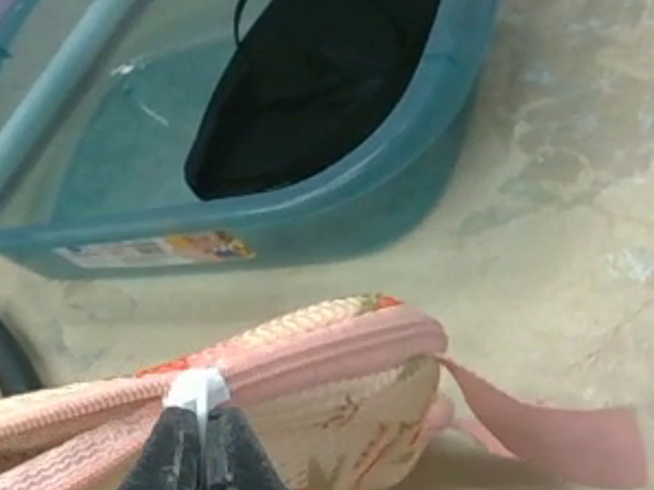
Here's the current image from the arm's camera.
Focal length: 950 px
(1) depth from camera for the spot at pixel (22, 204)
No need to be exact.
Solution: 67 centimetres.
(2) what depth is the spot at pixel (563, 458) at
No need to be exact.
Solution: 38 centimetres.
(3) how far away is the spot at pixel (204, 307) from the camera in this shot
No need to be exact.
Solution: 53 centimetres.
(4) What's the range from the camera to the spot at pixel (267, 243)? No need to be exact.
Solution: 48 centimetres.
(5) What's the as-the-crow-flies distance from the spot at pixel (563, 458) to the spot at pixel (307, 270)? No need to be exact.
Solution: 18 centimetres.
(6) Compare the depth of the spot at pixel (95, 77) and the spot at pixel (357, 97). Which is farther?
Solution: The spot at pixel (95, 77).
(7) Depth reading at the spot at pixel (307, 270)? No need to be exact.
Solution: 51 centimetres.
